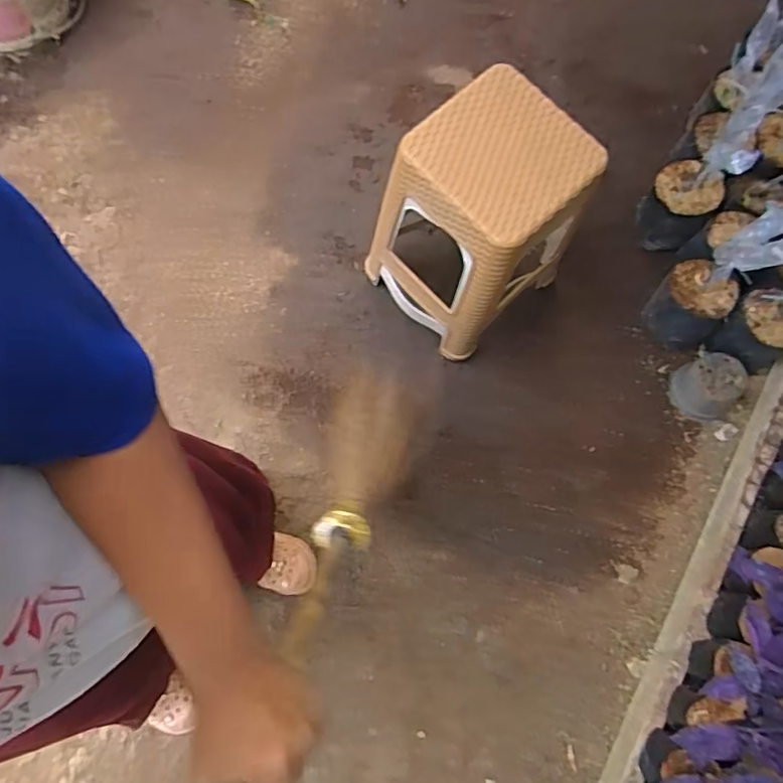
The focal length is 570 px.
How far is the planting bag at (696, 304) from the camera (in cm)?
132.1
